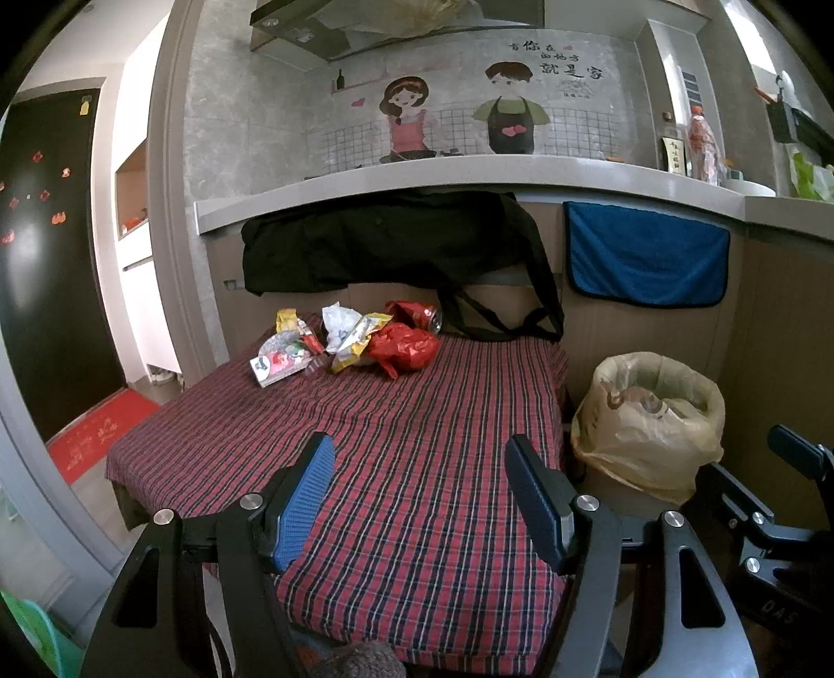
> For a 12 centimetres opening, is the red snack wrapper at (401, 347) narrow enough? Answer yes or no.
Yes
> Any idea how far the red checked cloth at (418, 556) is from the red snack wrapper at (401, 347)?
28.8 centimetres
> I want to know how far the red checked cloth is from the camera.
20.7 centimetres
